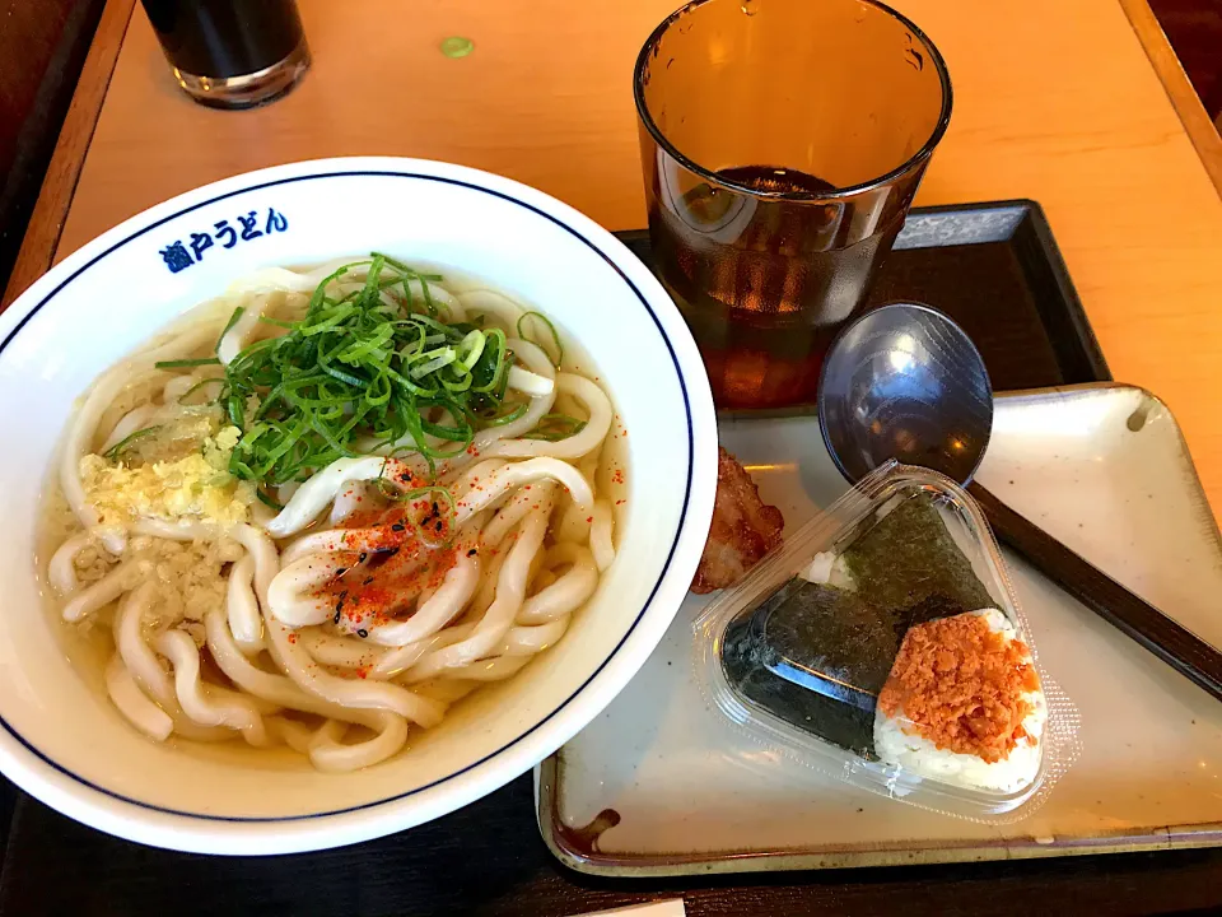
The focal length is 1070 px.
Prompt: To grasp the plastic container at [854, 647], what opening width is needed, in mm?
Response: 101

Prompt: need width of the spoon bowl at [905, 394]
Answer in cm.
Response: 6.0

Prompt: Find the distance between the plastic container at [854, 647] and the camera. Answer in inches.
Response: 11.6

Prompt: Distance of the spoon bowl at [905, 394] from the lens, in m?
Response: 0.356

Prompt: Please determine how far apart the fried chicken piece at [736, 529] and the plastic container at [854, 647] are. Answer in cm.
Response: 5.1

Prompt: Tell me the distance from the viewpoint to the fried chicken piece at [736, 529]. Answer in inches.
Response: 12.7

